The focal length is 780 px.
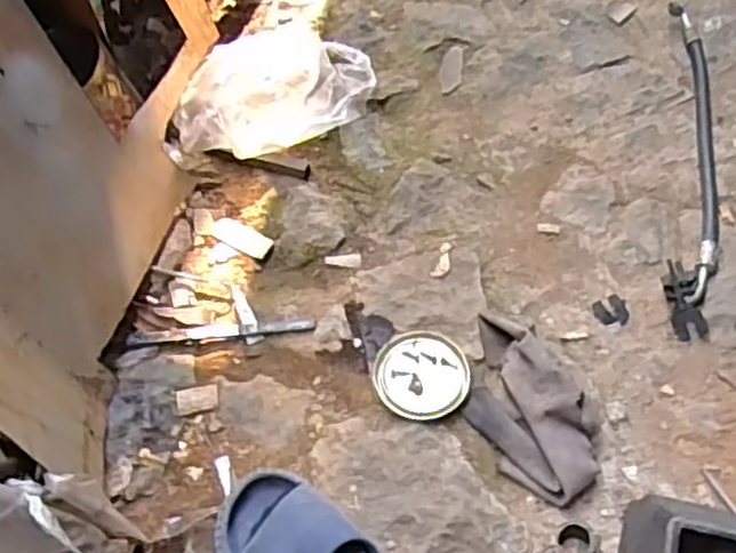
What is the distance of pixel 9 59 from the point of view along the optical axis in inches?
29.82

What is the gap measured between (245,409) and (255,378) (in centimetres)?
3.9

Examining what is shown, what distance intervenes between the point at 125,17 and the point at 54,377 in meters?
0.730

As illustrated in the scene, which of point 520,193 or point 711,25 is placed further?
point 711,25

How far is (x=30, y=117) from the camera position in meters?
0.778

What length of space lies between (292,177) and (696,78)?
585 millimetres

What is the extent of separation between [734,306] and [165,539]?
681 millimetres

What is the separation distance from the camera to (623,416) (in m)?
0.858

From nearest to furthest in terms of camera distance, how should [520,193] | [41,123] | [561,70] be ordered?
[41,123]
[520,193]
[561,70]

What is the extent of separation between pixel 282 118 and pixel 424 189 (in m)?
0.213

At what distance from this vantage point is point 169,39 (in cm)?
117.5

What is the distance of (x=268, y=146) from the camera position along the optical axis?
3.381 feet

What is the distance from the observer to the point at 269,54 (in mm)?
1036

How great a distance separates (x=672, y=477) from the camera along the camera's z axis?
823 millimetres

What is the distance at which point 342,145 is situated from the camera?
1055 millimetres

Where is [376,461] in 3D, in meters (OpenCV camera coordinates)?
(0.009, 0.195, 0.826)

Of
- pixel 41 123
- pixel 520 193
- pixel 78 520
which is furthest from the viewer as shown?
pixel 520 193

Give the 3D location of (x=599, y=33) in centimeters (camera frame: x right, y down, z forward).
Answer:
(34.0, -35.7, 114.9)

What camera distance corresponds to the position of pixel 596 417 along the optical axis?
32.71 inches

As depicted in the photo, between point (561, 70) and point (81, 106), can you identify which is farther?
point (561, 70)

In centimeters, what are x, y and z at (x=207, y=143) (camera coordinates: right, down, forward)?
(-21.2, -17.6, 103.2)

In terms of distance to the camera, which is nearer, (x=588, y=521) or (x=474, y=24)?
(x=588, y=521)

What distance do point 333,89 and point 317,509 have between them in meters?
0.584
